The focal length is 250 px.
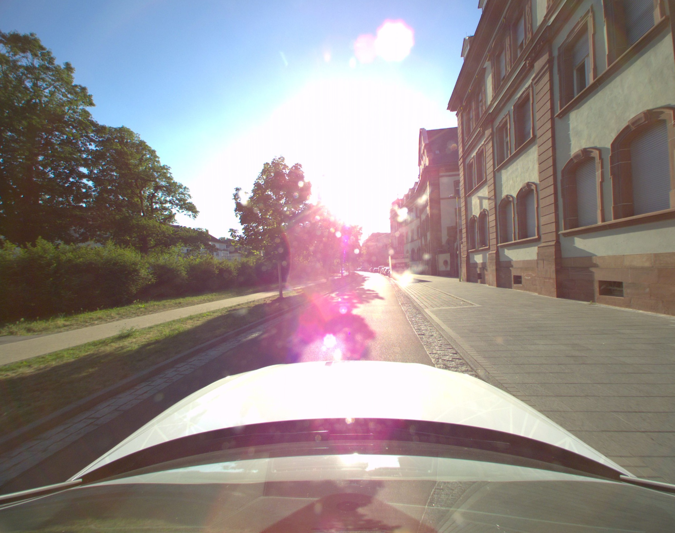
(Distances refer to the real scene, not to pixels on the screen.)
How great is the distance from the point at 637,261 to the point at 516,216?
6639 mm

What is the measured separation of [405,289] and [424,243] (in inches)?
1130

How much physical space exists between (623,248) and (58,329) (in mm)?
16055

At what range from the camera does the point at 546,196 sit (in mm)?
10160

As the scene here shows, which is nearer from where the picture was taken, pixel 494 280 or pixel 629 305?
pixel 629 305

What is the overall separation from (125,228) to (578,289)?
48871 mm

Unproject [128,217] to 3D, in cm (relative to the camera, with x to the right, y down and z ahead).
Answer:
(-3212, -699, 3792)

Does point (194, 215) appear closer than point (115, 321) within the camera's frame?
No

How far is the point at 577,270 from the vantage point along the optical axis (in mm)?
8731

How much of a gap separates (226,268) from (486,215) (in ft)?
60.1

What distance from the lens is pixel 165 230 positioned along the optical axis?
41158mm

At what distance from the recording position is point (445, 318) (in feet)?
23.2

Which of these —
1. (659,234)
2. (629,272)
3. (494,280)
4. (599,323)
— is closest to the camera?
(599,323)

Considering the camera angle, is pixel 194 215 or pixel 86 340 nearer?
pixel 86 340

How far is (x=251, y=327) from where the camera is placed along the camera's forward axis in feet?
22.6

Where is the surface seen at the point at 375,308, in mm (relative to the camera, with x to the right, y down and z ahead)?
(1233, 1589, 9288)

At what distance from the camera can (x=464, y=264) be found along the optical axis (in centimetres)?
2046

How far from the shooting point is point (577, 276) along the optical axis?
8.69 metres

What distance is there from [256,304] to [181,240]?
38.4 m

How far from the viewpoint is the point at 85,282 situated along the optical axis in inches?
374

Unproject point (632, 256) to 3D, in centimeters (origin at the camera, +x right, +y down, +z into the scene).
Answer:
(777, -23, 676)

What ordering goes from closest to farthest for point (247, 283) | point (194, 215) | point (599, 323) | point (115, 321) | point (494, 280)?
point (599, 323)
point (115, 321)
point (494, 280)
point (247, 283)
point (194, 215)

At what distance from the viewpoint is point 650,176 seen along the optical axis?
6522 mm
